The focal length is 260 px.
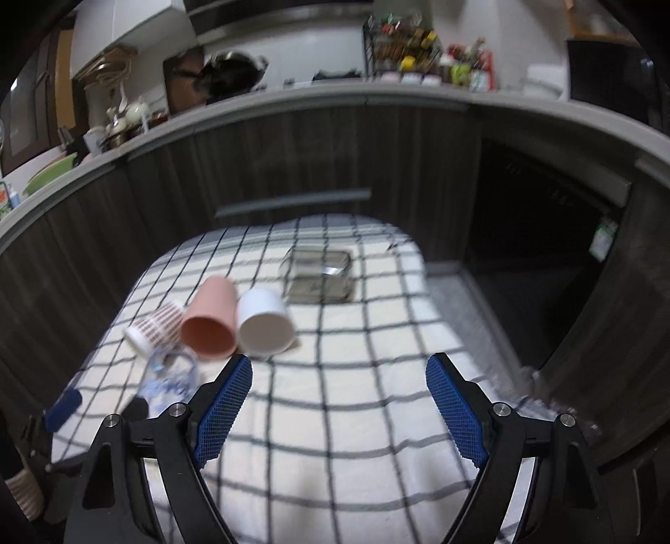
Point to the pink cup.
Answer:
(212, 320)

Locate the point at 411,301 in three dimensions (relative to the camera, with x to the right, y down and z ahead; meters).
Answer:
(0.102, 0.020, 0.349)

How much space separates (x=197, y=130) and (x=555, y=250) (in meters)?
1.13

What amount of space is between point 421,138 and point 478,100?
0.838 ft

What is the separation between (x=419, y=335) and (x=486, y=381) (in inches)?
4.05

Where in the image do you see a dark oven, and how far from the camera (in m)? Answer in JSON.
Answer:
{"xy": [540, 234], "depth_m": 0.506}

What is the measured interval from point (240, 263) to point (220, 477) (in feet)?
1.23

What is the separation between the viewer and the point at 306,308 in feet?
1.17

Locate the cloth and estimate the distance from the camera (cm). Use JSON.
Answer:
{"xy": [356, 419], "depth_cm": 22.7}

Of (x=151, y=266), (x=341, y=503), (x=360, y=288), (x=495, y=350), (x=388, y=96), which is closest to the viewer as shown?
(x=341, y=503)

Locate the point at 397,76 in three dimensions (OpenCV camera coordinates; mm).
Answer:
(253, -899, 799)

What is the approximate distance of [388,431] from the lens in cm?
21.1

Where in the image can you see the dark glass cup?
[320,274]

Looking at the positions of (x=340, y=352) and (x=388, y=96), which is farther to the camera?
(x=388, y=96)

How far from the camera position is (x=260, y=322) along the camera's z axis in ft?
0.88

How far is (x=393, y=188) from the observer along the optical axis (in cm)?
85.7

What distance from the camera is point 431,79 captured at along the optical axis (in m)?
0.78

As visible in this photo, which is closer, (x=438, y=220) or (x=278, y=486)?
(x=278, y=486)

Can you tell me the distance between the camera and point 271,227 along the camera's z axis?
57.4cm

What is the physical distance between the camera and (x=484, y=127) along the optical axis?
639 mm

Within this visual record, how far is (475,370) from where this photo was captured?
0.803 ft
